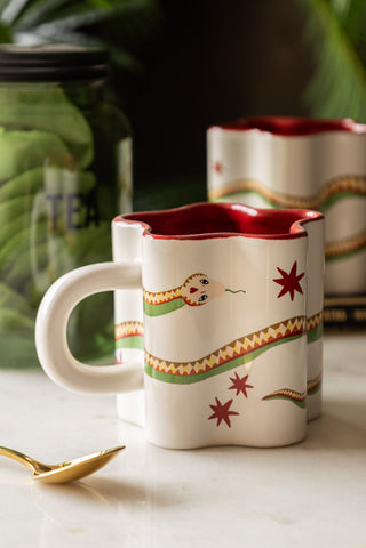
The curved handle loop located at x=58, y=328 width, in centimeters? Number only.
4.6
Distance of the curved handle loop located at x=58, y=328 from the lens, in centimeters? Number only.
55.2
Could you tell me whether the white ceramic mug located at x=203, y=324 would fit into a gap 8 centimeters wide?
No.
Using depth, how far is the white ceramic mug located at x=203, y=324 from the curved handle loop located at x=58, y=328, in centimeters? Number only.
6.0
